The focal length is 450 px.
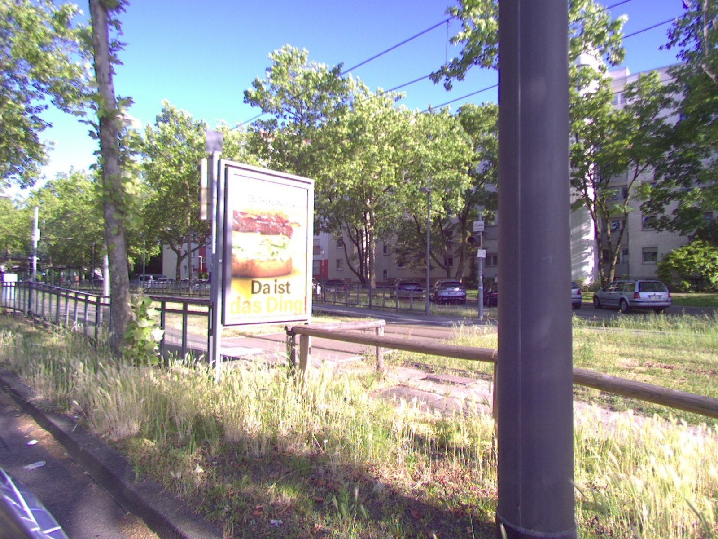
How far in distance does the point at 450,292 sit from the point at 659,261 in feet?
74.8

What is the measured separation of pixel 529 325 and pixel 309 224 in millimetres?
9218

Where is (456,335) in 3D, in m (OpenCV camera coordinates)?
(2.43, 1.61, 11.09)

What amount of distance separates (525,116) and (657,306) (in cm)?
2040

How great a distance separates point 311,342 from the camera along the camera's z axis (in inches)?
380

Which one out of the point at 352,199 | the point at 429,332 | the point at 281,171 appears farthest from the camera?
the point at 352,199

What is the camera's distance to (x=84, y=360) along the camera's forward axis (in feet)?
24.1

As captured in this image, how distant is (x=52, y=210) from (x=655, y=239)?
2627 inches

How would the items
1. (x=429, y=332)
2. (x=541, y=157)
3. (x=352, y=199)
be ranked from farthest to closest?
(x=352, y=199)
(x=429, y=332)
(x=541, y=157)

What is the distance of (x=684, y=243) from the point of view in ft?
117

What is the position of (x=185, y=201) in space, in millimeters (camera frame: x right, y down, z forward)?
(-14376, -5439, 37464)

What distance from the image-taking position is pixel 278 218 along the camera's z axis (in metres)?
5.93

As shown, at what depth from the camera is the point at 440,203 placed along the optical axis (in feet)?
99.1

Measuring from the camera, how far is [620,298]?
1977cm

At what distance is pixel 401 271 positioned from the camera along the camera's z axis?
173 ft

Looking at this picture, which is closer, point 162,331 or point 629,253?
point 162,331

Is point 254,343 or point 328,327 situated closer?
point 328,327

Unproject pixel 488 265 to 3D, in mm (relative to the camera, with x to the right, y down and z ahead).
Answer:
(13506, -366, 46387)

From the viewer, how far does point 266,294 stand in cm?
578

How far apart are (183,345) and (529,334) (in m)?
7.86

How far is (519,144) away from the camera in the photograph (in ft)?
6.44

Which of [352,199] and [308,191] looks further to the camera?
[352,199]

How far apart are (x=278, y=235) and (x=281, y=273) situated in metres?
0.49
